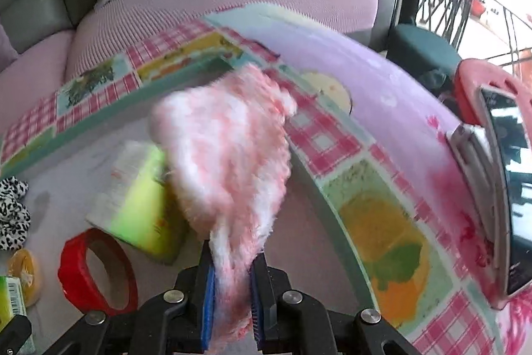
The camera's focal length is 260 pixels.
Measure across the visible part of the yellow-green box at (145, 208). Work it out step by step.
Real size ≈ 3.9 cm
Edge pixels: (126, 243), (167, 170)
Size in the image = √((167 − 126)² + (243 − 170)²) = 84 px
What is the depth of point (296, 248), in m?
0.14
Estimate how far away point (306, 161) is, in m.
0.17
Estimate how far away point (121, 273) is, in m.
0.14
